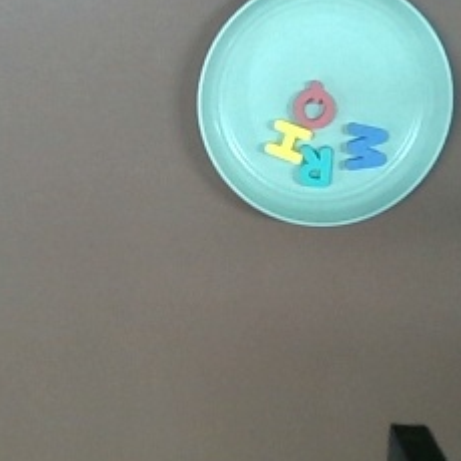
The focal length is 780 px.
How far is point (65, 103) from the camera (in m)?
0.637
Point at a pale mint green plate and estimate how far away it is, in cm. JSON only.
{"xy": [345, 31], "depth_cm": 61.8}
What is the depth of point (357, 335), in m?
0.679
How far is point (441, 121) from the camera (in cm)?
61.1
